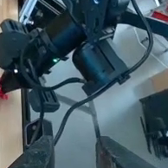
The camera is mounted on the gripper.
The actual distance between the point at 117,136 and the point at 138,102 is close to 93.3 centimetres.
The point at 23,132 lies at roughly 51.8 centimetres from the camera.
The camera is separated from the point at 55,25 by 43.0 centimetres.
